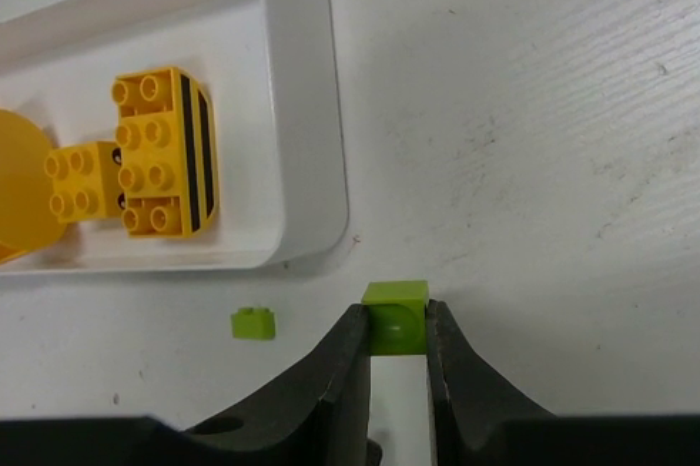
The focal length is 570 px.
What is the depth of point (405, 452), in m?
0.20
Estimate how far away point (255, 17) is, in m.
0.21
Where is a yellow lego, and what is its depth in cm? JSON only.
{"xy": [166, 137], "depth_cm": 20.5}
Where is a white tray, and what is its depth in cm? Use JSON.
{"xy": [233, 10], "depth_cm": 21.3}
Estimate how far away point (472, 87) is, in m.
0.18
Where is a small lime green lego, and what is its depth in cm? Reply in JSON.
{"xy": [397, 302], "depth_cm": 13.9}
